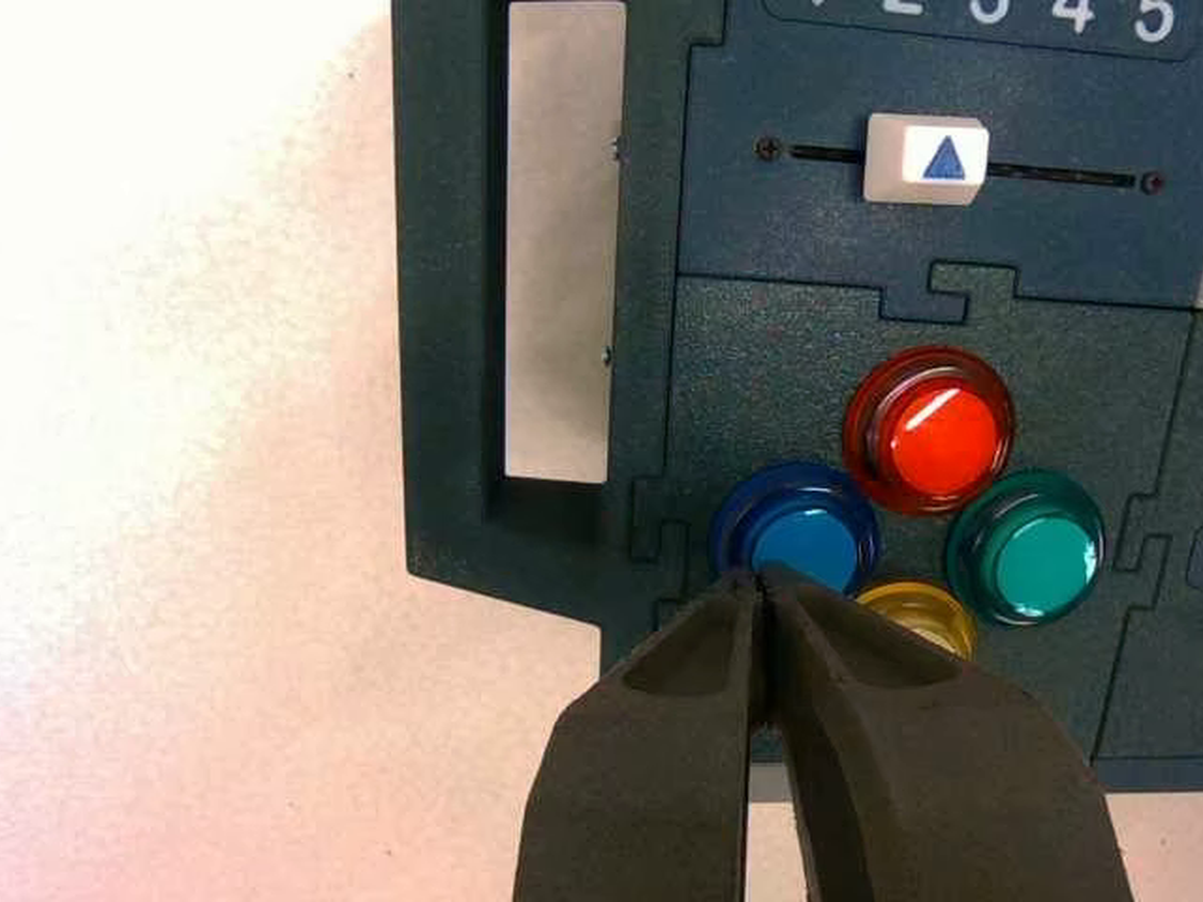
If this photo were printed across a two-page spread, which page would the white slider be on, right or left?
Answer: right
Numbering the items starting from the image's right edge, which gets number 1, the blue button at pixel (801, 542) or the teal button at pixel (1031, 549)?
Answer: the teal button
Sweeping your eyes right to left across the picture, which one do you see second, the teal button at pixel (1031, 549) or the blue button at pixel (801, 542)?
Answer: the blue button
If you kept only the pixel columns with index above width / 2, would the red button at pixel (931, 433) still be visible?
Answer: yes
